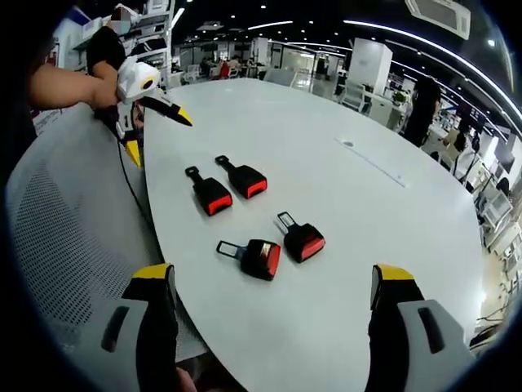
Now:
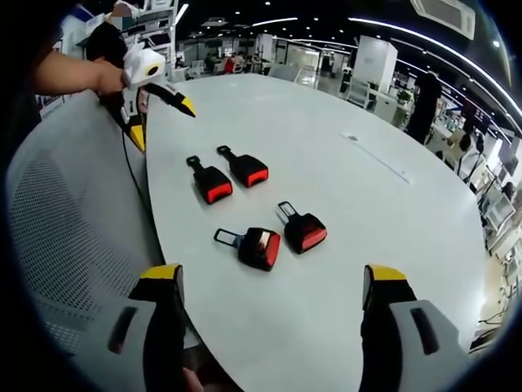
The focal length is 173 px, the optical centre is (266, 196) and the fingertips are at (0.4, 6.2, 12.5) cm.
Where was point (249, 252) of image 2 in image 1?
[251, 264]
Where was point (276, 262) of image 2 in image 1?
[277, 272]
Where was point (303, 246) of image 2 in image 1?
[303, 255]
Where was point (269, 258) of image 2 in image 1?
[270, 268]
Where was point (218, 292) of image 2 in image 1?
[222, 302]
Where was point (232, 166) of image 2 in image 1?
[231, 176]
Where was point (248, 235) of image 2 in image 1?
[249, 247]
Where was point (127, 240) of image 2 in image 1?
[128, 252]
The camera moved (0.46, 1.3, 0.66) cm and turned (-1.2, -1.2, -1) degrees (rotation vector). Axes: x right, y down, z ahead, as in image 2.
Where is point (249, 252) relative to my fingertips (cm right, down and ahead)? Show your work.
Match in image 1: (251, 264)
Lens distortion: small
Without the rotation = (251, 264) rotated by (1.2, 1.2, 1) degrees = (254, 260)
Disparity in y = 260 − 252 = 8 px, too small to triangulate
Depth ≈ 21.2 cm
Right of the camera ≈ -2.2 cm
Down from the camera ≈ 7.2 cm
Offset = (right, down, depth) − fingertips = (-2.2, 7.2, 21.2) − (0.4, 6.2, 12.5) = (-2.6, 1.0, 8.7) cm
If I closed now, would that point be between the fingertips? no
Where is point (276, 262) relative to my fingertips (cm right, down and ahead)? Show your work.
Match in image 1: (277, 272)
Lens distortion: small
Without the rotation = (277, 272) rotated by (1.2, 1.2, 1) degrees = (279, 268)
Disparity in y = 268 − 262 = 6 px, too small to triangulate
Depth ≈ 22.5 cm
Right of the camera ≈ 1.4 cm
Down from the camera ≈ 9.1 cm
Offset = (right, down, depth) − fingertips = (1.4, 9.1, 22.5) − (0.4, 6.2, 12.5) = (1.0, 2.9, 10.0) cm
If I closed now, would that point be between the fingertips? no
